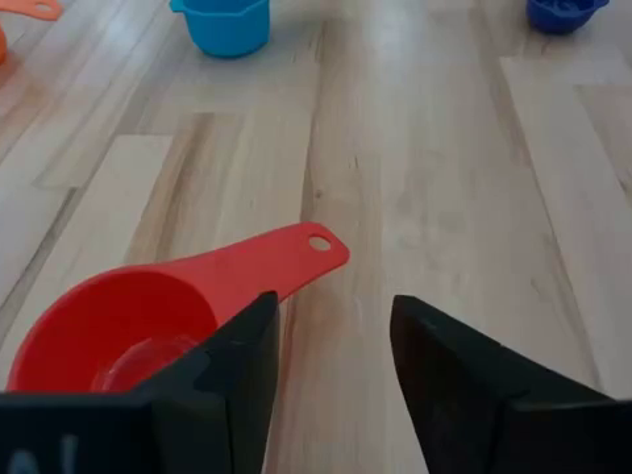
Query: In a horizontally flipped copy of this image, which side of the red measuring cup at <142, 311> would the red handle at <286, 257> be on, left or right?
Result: Left.
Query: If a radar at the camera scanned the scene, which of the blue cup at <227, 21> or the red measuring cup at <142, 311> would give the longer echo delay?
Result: The blue cup.
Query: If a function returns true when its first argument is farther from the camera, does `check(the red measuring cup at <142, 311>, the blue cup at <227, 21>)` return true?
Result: No.
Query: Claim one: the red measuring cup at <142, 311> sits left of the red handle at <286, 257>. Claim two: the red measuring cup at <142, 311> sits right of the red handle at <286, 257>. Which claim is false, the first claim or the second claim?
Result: The second claim.
